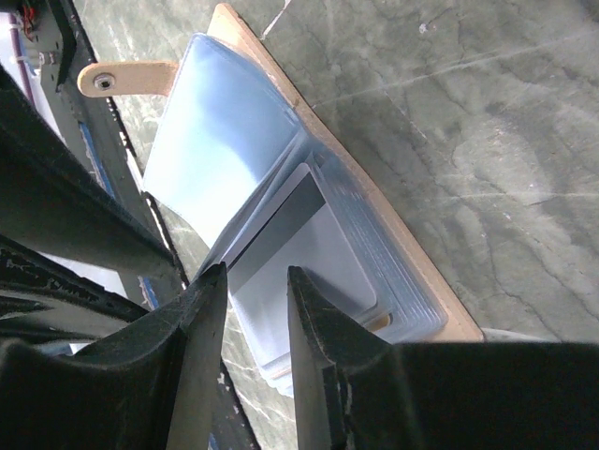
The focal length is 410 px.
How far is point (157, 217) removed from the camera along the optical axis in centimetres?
27.5

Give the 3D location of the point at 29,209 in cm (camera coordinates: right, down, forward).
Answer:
(-8.0, -0.5, 11.4)

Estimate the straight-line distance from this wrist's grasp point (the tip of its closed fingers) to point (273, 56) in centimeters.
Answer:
8.4

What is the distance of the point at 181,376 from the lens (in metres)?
0.074

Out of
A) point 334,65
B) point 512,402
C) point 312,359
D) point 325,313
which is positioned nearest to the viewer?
point 512,402

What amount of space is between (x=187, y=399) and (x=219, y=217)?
0.121 meters

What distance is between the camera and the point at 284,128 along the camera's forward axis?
15.1cm

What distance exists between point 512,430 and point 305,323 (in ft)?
0.202

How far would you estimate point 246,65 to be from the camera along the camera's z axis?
0.504 feet

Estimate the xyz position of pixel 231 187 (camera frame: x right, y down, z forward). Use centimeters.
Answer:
(-3.1, -1.7, 18.1)

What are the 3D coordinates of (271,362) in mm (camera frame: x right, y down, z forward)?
(-13, 61, 179)

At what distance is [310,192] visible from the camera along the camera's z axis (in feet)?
0.466

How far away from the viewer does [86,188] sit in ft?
0.376

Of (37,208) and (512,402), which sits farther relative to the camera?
(37,208)

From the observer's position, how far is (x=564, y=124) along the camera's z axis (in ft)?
0.321

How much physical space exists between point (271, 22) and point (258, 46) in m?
0.010

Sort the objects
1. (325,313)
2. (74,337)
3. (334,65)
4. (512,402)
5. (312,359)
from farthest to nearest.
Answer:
(334,65)
(74,337)
(325,313)
(312,359)
(512,402)

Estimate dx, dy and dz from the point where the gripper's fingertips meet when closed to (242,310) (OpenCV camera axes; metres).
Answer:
(-0.010, 0.022, 0.039)

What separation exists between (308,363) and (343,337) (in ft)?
0.047

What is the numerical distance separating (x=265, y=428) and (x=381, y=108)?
20.0 cm

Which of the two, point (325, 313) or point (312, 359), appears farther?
point (325, 313)

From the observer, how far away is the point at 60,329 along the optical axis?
0.376 ft

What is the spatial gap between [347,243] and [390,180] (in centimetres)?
2.5

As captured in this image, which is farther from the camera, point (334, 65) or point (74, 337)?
point (334, 65)

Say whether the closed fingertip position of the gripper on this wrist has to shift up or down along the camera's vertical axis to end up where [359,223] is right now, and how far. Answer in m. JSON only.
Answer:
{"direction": "up", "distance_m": 0.018}

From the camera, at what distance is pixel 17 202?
0.369 feet

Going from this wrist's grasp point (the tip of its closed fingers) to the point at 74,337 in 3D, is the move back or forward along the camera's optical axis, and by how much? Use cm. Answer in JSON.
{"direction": "back", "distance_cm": 3.0}
